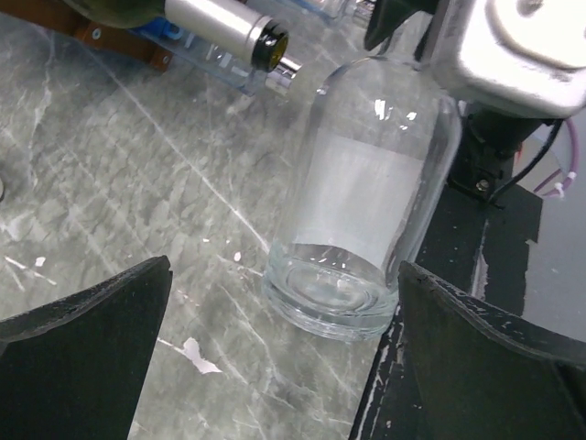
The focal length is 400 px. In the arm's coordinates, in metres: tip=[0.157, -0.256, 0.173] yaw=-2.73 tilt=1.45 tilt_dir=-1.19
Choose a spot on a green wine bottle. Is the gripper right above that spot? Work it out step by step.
Green wine bottle: pixel (223, 20)
Where the gripper would land: (237, 363)
Error right in the image ≈ -0.038 m
Error up in the image ≈ 0.148 m
Image right, in the arm's axes = (cos(yaw), sin(yaw)) = (cos(-2.73), sin(-2.73)) = (-0.916, -0.400)
Image up, in the arm's axes = (-sin(yaw), cos(yaw)) = (0.400, -0.916)
Move = error right × image right + error up × image up = -0.038 × (-0.916, -0.400) + 0.148 × (0.400, -0.916) = (0.094, -0.120) m
Target = tip + move = (0.157, -0.256) + (0.094, -0.120) = (0.251, -0.376) m
Length of the move = √(0.094² + (-0.120)²) = 0.152 m
Lined up (within 0.02 m)? 0.152 ≥ 0.02, so no
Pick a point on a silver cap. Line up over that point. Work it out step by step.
Silver cap: pixel (282, 77)
Where the gripper would land: (237, 363)
Error right in the image ≈ 0.009 m
Error up in the image ≈ 0.211 m
Image right, in the arm's axes = (cos(yaw), sin(yaw)) = (cos(-2.73), sin(-2.73)) = (-0.916, -0.400)
Image up, in the arm's axes = (-sin(yaw), cos(yaw)) = (0.400, -0.916)
Move = error right × image right + error up × image up = 0.009 × (-0.916, -0.400) + 0.211 × (0.400, -0.916) = (0.076, -0.197) m
Target = tip + move = (0.157, -0.256) + (0.076, -0.197) = (0.233, -0.453) m
Length of the move = √(0.076² + (-0.197)²) = 0.211 m
Already lined up (within 0.02 m)? 0.211 ≥ 0.02, so no
